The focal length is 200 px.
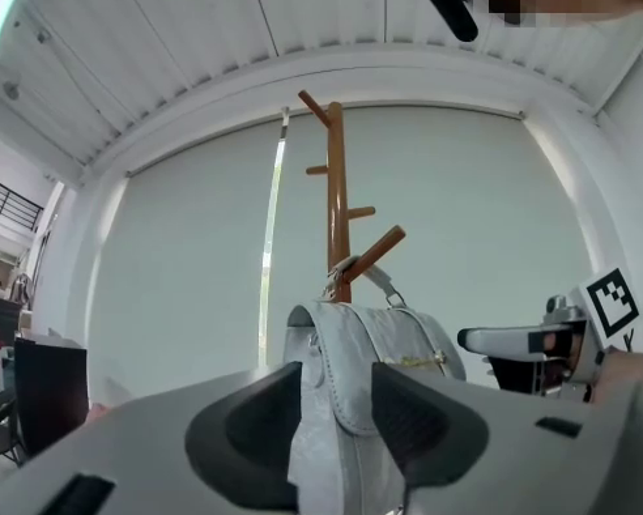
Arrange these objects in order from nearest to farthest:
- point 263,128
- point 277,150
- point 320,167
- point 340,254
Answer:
point 340,254 → point 320,167 → point 277,150 → point 263,128

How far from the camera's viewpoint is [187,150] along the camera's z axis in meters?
1.29

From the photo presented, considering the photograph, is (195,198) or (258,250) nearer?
(258,250)

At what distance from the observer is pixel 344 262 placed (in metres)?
0.24

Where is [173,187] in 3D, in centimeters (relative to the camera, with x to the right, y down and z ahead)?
(-103.1, -49.5, 117.5)

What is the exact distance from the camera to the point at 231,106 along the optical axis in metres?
1.14

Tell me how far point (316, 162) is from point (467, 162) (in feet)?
2.57

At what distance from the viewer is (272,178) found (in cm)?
98.8

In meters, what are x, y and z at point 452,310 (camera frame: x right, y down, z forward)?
(0.490, 0.195, 0.634)

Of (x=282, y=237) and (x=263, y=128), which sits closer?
(x=282, y=237)

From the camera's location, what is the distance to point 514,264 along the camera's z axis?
2.068ft

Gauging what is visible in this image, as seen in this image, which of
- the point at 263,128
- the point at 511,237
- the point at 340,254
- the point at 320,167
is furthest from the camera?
the point at 263,128

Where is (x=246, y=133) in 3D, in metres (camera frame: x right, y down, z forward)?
(-0.509, -0.833, 1.185)

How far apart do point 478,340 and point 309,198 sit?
865 millimetres

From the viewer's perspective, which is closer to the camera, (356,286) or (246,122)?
(356,286)

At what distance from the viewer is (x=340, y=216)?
0.30 metres

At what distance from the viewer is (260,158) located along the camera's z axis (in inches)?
41.78

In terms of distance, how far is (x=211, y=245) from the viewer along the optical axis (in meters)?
0.93

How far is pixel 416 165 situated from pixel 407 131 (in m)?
0.27

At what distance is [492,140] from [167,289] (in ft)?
6.62

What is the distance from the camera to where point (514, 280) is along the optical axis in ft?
2.00

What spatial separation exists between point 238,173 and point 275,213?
0.41 meters

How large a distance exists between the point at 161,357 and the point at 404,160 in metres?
1.58
